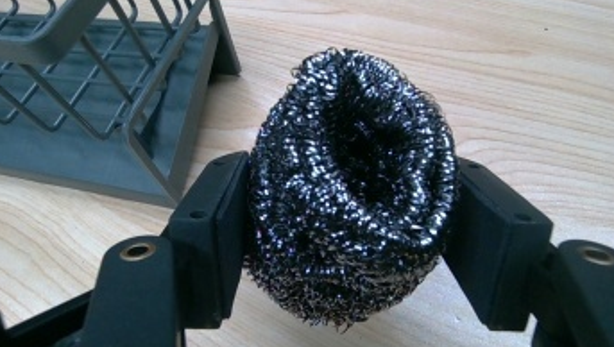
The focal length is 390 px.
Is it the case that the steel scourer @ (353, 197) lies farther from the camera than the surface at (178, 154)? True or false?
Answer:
False.
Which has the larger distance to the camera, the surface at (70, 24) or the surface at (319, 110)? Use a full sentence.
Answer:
Between the surface at (70, 24) and the surface at (319, 110), the object deeper in the scene is the surface at (70, 24).
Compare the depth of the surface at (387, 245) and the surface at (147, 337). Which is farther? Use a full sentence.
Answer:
Between the surface at (147, 337) and the surface at (387, 245), the one that lies farther from the camera is the surface at (387, 245).
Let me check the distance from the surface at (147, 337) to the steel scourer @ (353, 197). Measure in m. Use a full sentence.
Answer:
The distance from the surface at (147, 337) to the steel scourer @ (353, 197) is 0.043m.
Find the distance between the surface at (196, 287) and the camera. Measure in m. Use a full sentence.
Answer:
In this image, the depth of the surface at (196, 287) is roughly 0.074m.
